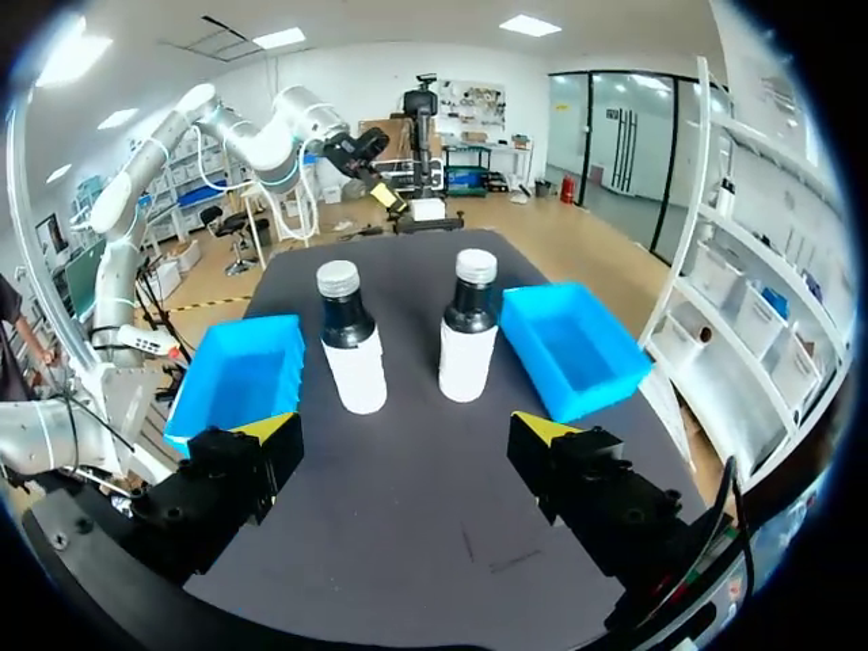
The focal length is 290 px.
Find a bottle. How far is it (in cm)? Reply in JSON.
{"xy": [350, 338], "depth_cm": 28.2}
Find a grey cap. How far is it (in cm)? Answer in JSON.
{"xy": [339, 281], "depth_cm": 25.4}
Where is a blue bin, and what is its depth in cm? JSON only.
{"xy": [586, 365], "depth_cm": 40.9}
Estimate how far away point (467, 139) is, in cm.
392.1
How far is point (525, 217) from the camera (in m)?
3.205
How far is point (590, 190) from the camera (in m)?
3.518
